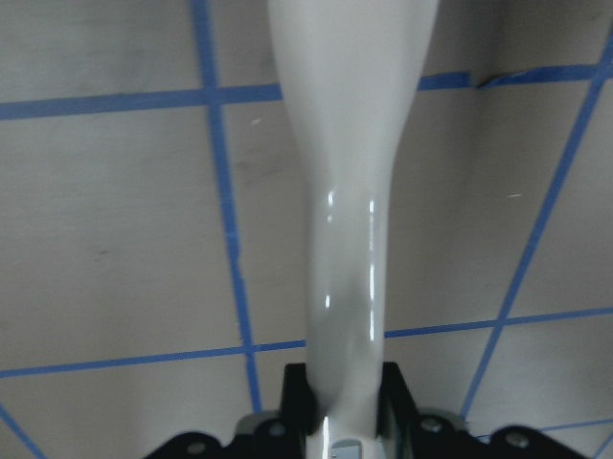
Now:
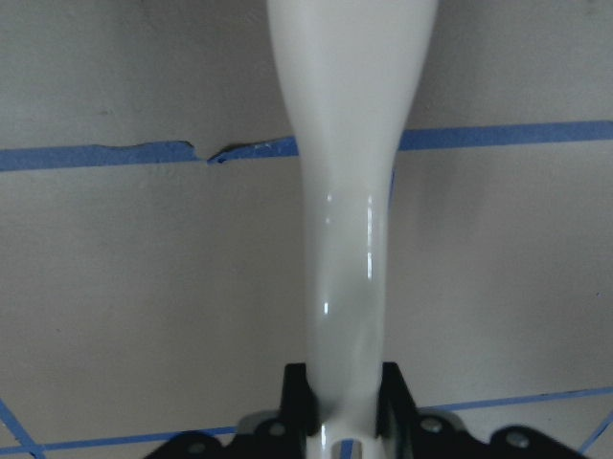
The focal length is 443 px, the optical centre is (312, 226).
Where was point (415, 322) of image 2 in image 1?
[569, 229]
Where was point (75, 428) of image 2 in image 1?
[284, 329]
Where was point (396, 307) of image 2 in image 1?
[559, 215]
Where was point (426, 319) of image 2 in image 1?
[579, 226]
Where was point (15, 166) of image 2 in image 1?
hidden
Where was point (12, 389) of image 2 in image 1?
[254, 289]
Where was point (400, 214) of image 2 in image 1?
[585, 132]
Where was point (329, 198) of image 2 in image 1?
moved
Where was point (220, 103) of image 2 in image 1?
[490, 44]
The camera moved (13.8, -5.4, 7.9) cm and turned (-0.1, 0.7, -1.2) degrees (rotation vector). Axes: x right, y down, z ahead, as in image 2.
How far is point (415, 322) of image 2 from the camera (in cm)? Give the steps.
Match in image 1: (569, 229)
Lens distortion: small
With the camera's turn undone = (569, 229) rotated by (0.1, -0.7, 1.2) degrees = (562, 233)
Shift in x = 562 - 415 = 147 px
Pixels from centre = 562 - 312 = 250 px
Depth = (focal length * move right - pixels from centre * move ahead) / shift = (443 * 13.8 - 250 * 7.9) / 147 = (6113.4 - 1975) / 147 = 4138.4 / 147 = 28.2 cm
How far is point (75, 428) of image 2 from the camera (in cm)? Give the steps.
Match in image 1: (284, 329)
Lens distortion: small
With the camera's turn undone = (284, 329) rotated by (0.1, -0.7, 1.2) degrees = (276, 328)
Shift in x = 276 - 75 = 201 px
Pixels from centre = 276 - 312 = -36 px
Depth = (focal length * move right - pixels from centre * move ahead) / shift = (443 * 13.8 - (-36) * 7.9) / 201 = (6113.4 - (-284.4)) / 201 = 6397.8 / 201 = 31.8 cm
